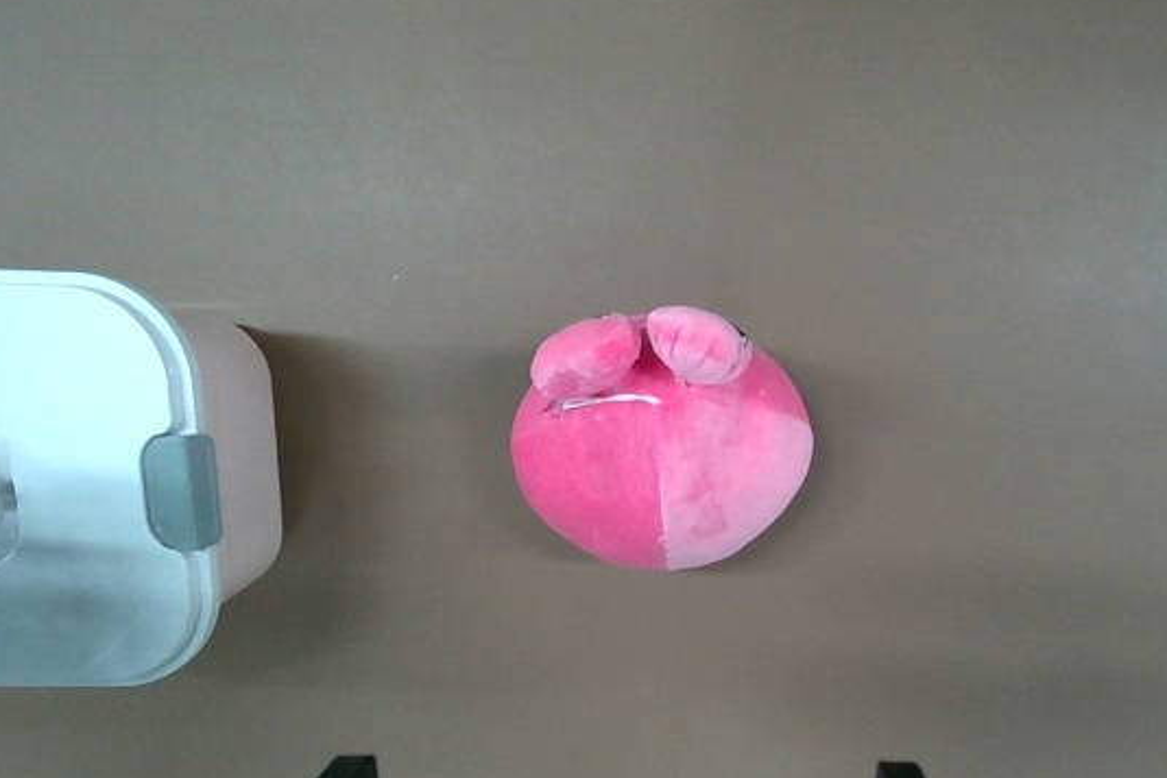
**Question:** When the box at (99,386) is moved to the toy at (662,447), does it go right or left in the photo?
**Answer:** right

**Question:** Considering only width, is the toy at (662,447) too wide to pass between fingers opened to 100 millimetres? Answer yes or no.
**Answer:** yes

